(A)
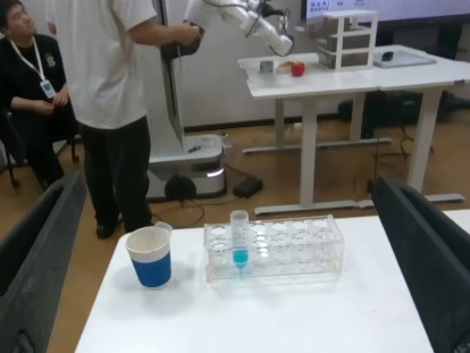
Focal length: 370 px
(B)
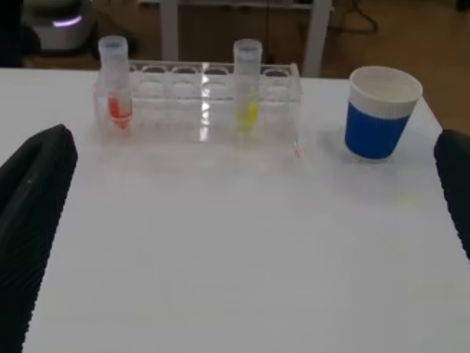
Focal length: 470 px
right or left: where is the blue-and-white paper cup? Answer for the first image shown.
left
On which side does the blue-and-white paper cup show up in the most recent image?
right
